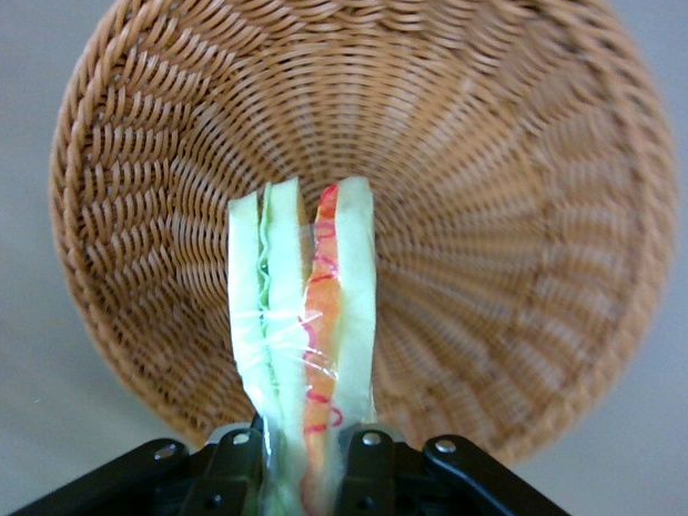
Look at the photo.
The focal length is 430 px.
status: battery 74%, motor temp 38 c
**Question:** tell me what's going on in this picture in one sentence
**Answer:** a black gripper is holding a sandwich in clear wrapping above a round, woven brown basket on a grey surface.

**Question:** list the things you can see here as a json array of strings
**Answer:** ["wicker basket", "wrapped sandwich", "black gripper fingers", "grey surface"]

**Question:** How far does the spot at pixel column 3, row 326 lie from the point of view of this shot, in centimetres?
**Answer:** 31.3

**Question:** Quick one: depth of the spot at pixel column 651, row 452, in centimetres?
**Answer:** 27.4

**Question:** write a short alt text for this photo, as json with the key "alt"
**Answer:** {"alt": "a gripper holding a plastic-wrapped sandwich over a round wicker basket"}

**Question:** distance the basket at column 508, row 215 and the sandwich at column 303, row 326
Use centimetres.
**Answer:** 14.5

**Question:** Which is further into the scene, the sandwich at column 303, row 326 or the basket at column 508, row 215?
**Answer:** basket

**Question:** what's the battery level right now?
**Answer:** 74%

